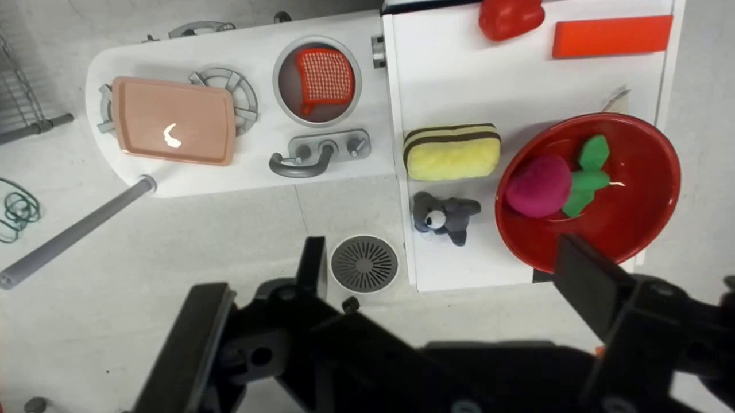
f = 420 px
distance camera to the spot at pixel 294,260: 1423 mm
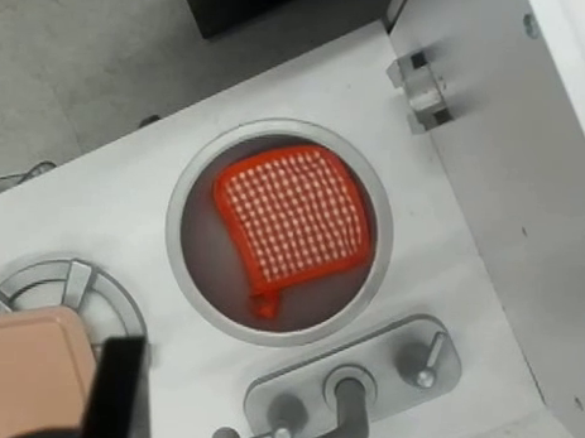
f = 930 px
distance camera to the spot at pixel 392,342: 666 mm
